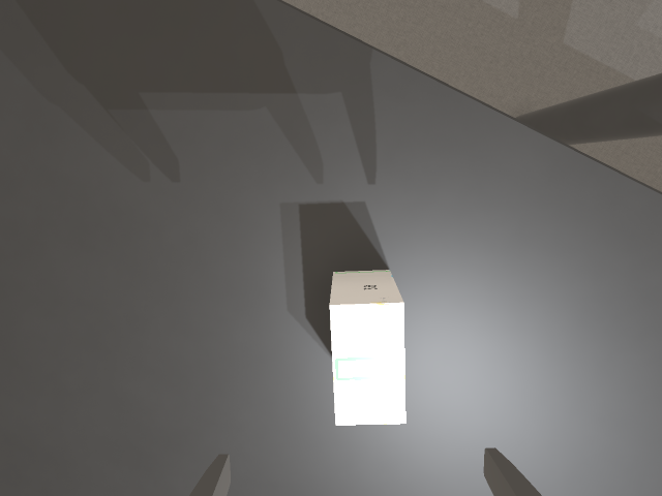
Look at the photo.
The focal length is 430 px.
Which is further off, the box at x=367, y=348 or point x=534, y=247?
point x=534, y=247
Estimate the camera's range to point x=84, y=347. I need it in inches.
12.8 in
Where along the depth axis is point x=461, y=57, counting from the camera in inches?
42.8 in
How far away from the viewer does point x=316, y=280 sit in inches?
12.2 in
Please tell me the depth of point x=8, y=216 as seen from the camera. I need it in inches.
12.2 in
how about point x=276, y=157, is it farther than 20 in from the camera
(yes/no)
no
